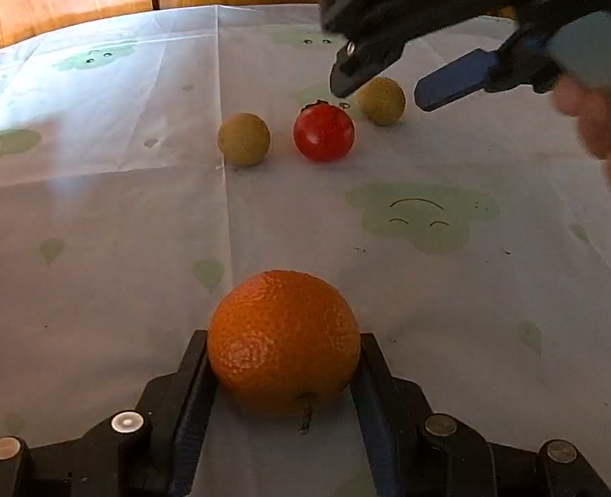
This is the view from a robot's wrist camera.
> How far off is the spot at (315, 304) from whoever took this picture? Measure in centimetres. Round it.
10 centimetres
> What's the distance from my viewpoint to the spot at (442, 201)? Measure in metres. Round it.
0.18 metres
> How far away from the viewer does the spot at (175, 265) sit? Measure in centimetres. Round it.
14 centimetres
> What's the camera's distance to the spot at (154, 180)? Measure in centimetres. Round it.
17 centimetres
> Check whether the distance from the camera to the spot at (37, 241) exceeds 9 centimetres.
Yep
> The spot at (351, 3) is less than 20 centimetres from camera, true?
Yep
